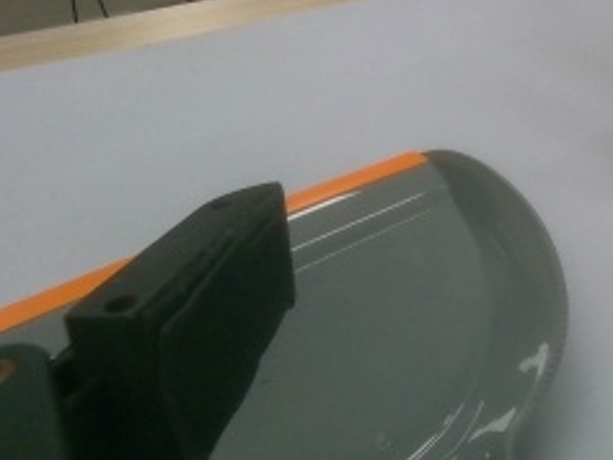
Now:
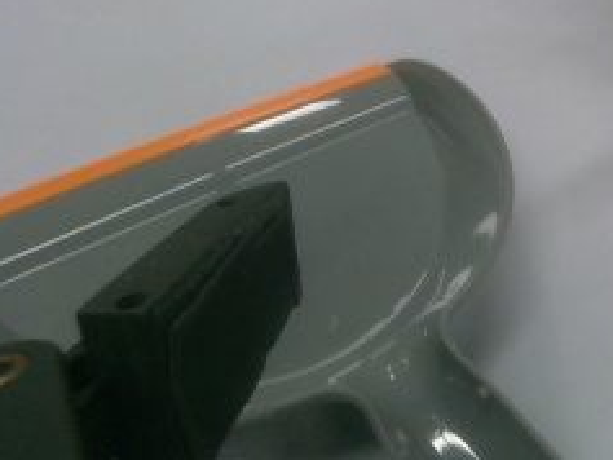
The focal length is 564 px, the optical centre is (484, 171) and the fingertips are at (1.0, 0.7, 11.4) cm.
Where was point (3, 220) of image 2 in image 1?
[39, 321]
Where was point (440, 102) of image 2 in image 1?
[482, 199]
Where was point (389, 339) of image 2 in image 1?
out of view
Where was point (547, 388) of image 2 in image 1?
out of view
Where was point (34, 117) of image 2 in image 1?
[71, 207]
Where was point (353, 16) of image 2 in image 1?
[386, 103]
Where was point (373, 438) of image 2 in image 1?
out of view
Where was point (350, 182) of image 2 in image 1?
[389, 281]
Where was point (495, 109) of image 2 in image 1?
[542, 215]
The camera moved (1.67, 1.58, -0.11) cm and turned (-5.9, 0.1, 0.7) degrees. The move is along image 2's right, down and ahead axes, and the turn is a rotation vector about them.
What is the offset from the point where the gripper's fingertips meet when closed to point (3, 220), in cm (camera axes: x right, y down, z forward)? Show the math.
In image 1: (39, 321)
Lens distortion: small
Without the rotation = (39, 321) rotated by (5.9, -0.1, -0.7) degrees = (49, 266)
Disparity in x = 49 − 3 = 46 px
Pixels from centre = 49 − 484 = -435 px
Depth = (focal length × move right − pixels from centre × move ahead) / disparity = (564 × 1.67 − (-435) × (-0.11)) / 46 = (941.88 − 47.85) / 46 = 894.03 / 46 = 19.4 cm
Right of the camera ≈ -16.7 cm
Down from the camera ≈ 1.7 cm
From the fingertips = (right, down, depth) − fingertips = (-16.7, 1.7, 19.4) − (1.0, 0.7, 11.4) = (-17.7, 1.0, 8.0) cm
Would closing now pinch that exact spot? no
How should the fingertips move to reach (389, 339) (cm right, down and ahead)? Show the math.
In image 1: out of view, so can't triangulate
Depth by eye ≈ 17.5 cm
Right of the camera = (x − centre x) × depth / focal length = (389 − 484) × 17.5 / 564 = -2.9 cm
Down from the camera = (y − centre y) × depth / focal length = (339 − 171) × 17.5 / 564 = 5.2 cm
From the fingertips = (right, down, depth) − fingertips = (-2.9, 5.2, 17.5) − (1.0, 0.7, 11.4) = (-3.9, 4.5, 6.1) cm
Would closing now pinch that exact spot? no
